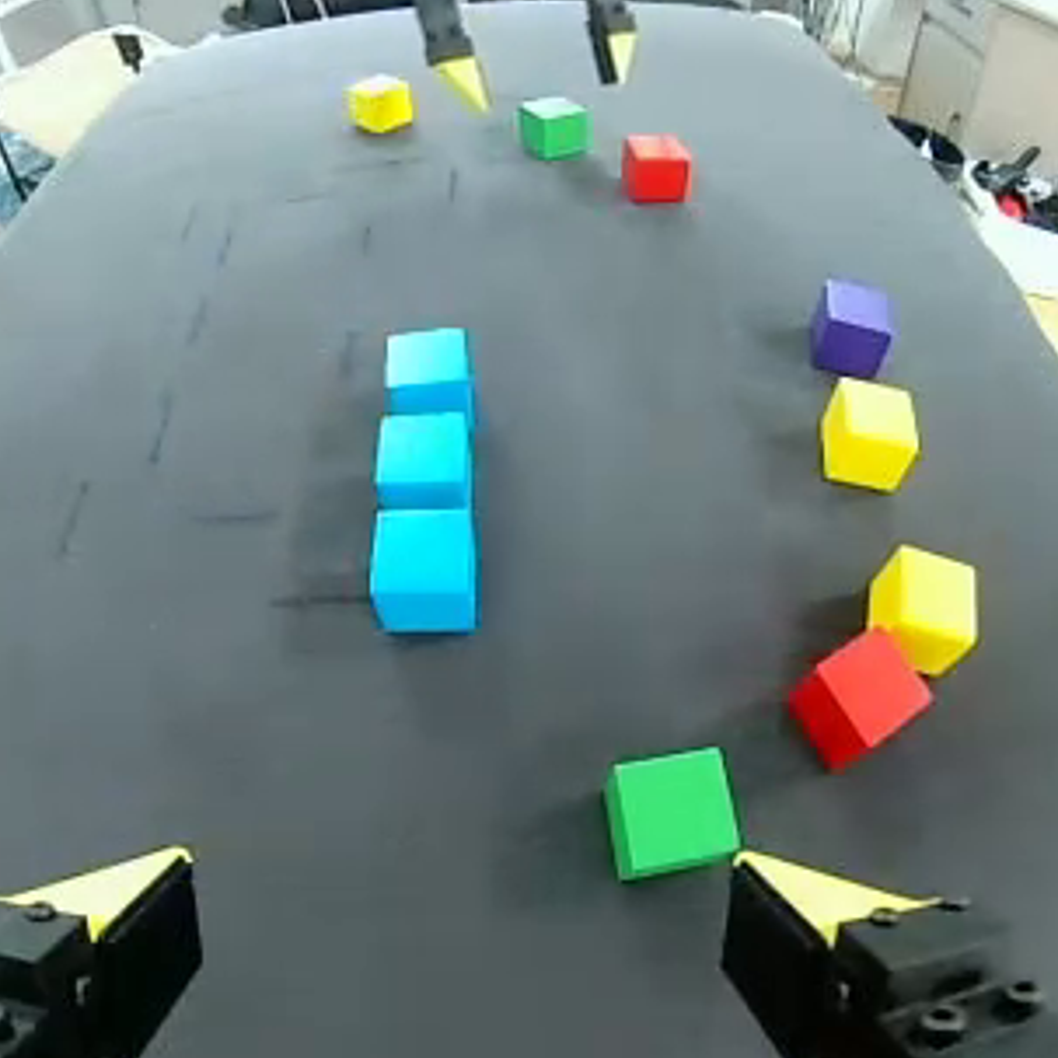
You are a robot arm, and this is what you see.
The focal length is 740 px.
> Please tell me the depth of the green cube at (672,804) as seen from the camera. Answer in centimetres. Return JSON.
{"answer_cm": 18.6}
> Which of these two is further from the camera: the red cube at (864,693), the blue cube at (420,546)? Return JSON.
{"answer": "blue cube"}
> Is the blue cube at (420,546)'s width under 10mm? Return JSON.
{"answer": false}
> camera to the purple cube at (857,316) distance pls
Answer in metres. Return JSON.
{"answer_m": 0.265}
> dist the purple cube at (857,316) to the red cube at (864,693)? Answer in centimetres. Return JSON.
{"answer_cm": 17.2}
